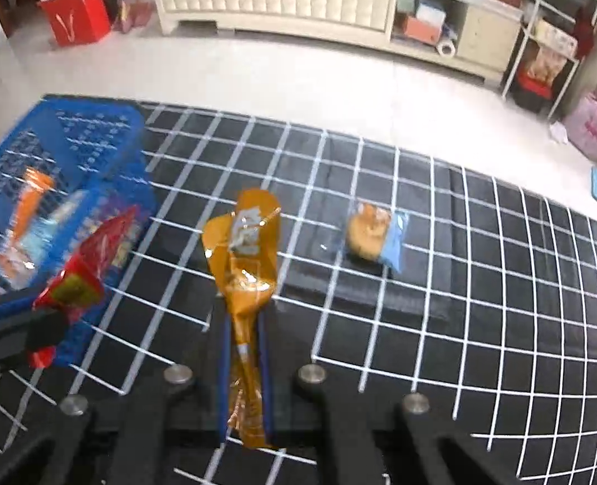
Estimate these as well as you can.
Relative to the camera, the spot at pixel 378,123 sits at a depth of 110.3 cm.
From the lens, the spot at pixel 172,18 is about 134.3 cm away.
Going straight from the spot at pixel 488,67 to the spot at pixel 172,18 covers 154.8 cm.
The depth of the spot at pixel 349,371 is 28.7 cm.
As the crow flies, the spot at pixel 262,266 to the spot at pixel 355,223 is 24.5 cm.
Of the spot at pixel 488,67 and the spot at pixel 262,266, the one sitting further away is the spot at pixel 488,67.
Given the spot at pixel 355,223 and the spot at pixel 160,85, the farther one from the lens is the spot at pixel 160,85.
